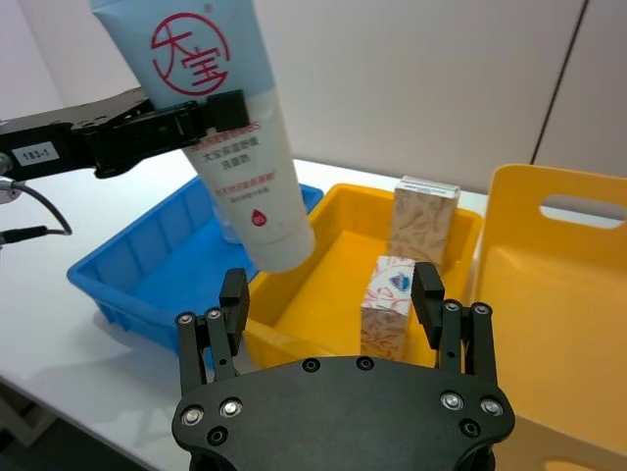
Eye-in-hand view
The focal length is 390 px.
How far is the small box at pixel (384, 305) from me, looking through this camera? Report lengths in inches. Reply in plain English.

The distance from the camera to the small box at pixel (384, 305) comes out to 10.2 in.

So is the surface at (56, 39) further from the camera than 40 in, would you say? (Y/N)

N

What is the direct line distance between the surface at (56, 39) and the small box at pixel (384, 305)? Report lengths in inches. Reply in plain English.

The direct distance between the surface at (56, 39) and the small box at pixel (384, 305) works out to 30.7 in.

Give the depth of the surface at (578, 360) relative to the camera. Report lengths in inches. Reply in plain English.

The range from the camera to the surface at (578, 360) is 13.8 in.

